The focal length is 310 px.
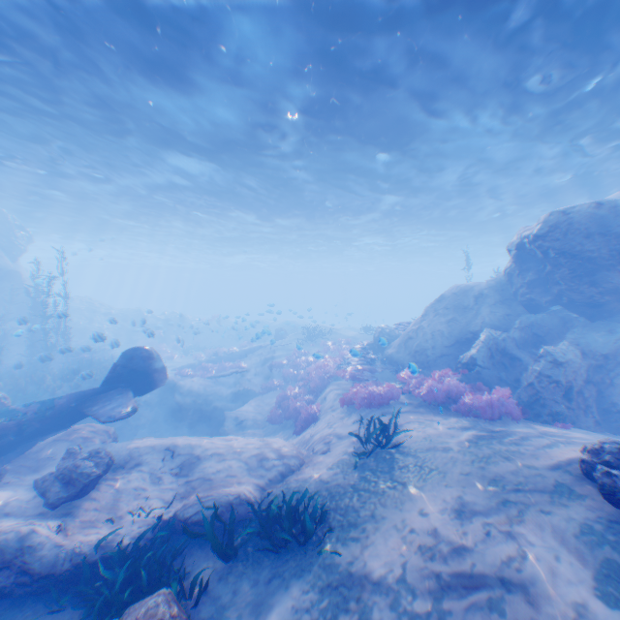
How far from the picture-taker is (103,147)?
604 inches

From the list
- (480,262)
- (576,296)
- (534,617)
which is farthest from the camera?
(480,262)

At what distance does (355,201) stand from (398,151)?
25.4 ft

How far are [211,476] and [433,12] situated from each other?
1339 cm

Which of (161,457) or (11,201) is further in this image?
(11,201)

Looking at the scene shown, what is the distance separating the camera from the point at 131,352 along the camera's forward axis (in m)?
10.9

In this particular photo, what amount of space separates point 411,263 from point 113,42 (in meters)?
54.3

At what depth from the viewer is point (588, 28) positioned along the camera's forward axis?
8.33 m

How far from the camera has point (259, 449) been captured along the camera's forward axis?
932 centimetres

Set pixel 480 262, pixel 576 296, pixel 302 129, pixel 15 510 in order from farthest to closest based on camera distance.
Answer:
pixel 480 262 → pixel 302 129 → pixel 576 296 → pixel 15 510

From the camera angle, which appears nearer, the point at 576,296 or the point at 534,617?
the point at 534,617

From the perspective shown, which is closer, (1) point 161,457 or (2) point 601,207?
(1) point 161,457

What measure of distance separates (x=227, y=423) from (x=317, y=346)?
38.0 ft

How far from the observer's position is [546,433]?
764cm

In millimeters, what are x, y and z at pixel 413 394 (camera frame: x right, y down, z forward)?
(3814, 3134, 11461)

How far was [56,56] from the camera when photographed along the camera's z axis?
9.60 m

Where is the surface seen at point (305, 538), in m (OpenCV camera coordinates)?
(-0.08, 4.15, 5.64)

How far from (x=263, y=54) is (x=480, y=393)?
1268 centimetres

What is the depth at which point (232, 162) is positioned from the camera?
1669 cm

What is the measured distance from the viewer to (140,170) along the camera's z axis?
59.2 feet

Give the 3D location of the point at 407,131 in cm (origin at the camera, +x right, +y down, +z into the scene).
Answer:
(421, -773, 1341)

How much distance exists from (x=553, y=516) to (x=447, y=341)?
979 cm

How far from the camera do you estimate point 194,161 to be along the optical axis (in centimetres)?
1666
